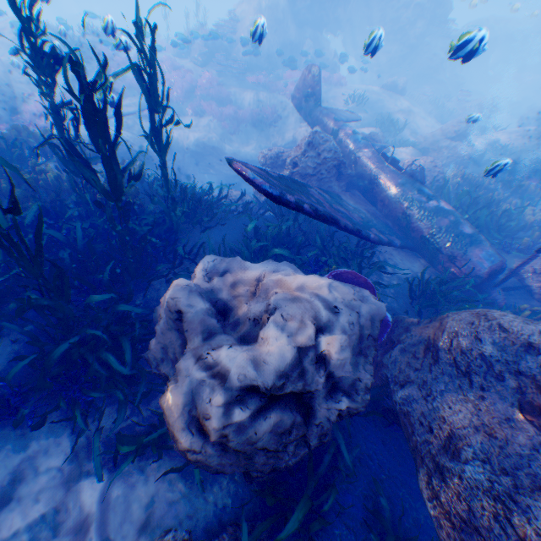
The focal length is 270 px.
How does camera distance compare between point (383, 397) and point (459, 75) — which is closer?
point (383, 397)

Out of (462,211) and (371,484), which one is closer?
(371,484)

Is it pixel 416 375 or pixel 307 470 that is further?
pixel 416 375

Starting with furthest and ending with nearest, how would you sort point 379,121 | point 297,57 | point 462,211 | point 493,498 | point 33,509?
point 297,57
point 379,121
point 462,211
point 33,509
point 493,498

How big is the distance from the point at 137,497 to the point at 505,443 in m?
4.52

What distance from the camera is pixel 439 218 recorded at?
7375mm

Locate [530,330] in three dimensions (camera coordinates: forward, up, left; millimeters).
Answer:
(3488, -769, -3352)

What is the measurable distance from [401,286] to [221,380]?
220 inches

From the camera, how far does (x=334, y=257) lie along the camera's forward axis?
22.0 feet

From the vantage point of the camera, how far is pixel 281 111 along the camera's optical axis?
18.1 metres

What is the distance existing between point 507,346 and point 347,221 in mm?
3583

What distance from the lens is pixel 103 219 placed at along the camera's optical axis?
5375 mm

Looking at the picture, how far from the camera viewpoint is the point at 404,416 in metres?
3.76

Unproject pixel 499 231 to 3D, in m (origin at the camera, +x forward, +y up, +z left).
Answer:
(8.81, 1.28, -7.45)

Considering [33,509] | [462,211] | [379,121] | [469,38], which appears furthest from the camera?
[379,121]

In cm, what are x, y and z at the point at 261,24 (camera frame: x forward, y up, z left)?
(662, 601, 22)

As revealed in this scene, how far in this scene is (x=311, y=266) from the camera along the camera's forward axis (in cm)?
661

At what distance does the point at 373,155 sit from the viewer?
9062 mm

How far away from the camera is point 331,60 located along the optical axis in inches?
835

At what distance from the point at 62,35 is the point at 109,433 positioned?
14.1m

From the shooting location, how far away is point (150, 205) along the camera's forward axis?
6406 mm

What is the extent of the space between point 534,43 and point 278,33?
32953 mm

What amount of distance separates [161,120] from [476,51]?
605cm
